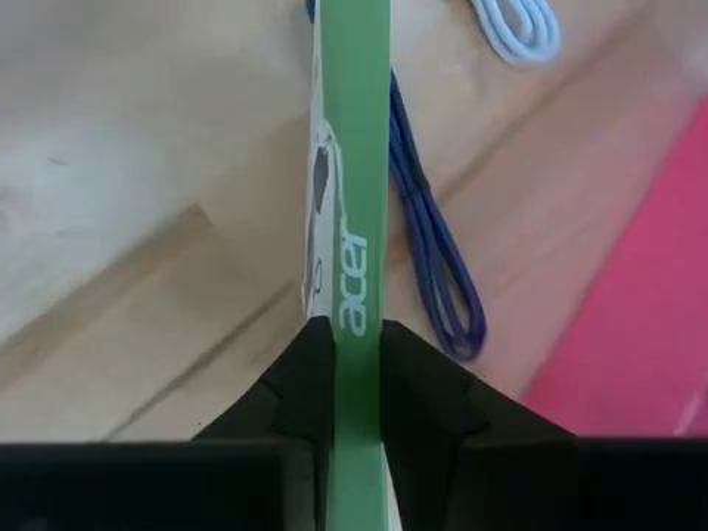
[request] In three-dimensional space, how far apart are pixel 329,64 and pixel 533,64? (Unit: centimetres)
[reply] 16 cm
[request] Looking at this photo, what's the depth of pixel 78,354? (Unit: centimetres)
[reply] 15 cm
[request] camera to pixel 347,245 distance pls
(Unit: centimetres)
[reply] 9 cm
